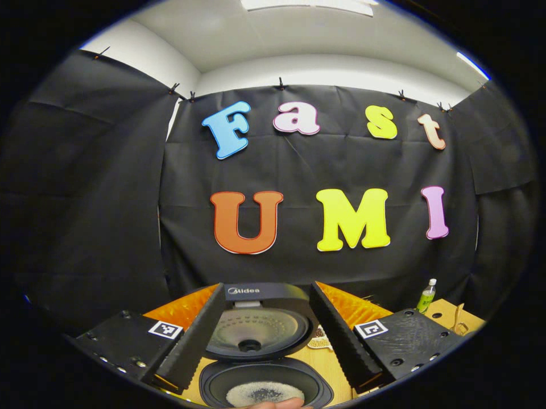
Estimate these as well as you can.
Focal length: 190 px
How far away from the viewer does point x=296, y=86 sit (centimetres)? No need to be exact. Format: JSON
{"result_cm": 83}
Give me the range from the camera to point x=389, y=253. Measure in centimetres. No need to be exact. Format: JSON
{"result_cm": 64}
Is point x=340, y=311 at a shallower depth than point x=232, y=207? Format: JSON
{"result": true}
